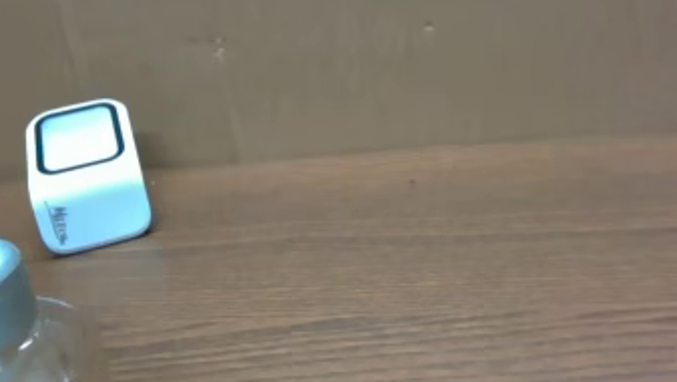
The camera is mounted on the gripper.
Operator: Tell me the distance between the camera and point (117, 63). A rough figure will do.
Robot: 62 cm
Operator: How far away does point (105, 23) sit from the point where this was shot? A rough figure will do.
Robot: 60 cm
Operator: Does point (109, 300) sit beyond the 30 cm mark from the camera?
Robot: Yes
Operator: please estimate depth for point (240, 131)
A rough figure will do.
Robot: 64 cm
